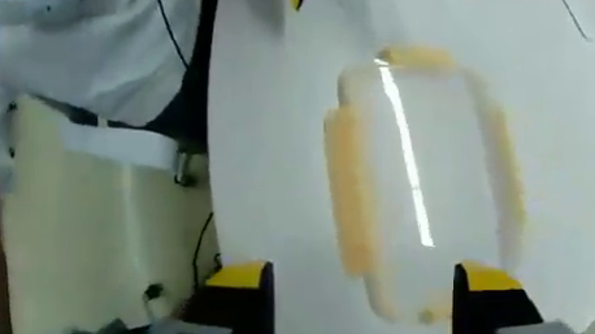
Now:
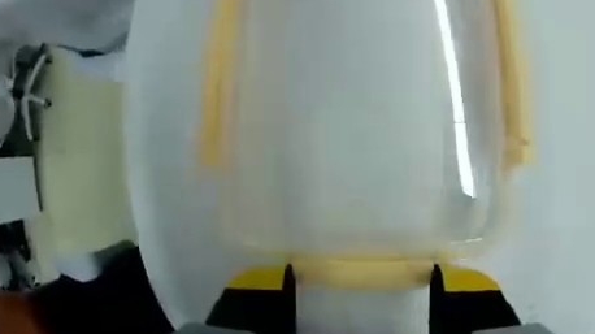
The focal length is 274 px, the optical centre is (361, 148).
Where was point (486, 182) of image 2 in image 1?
[503, 241]
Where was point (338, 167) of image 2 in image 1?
[426, 248]
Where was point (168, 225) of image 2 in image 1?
[287, 314]
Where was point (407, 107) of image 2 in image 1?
[459, 205]
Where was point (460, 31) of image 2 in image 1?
[482, 151]
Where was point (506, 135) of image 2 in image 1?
[510, 211]
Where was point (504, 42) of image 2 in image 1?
[505, 153]
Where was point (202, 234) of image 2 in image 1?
[324, 314]
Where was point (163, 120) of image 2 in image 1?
[277, 227]
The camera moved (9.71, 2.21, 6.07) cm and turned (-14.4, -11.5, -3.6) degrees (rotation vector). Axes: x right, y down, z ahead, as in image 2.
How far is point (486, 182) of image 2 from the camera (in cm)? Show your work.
In image 1: (503, 241)
Lens distortion: too large to triangulate
Estimated depth ~ 13.8 cm
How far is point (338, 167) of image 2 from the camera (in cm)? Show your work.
In image 1: (426, 248)
Lens distortion: too large to triangulate
Estimated depth ~ 13.5 cm
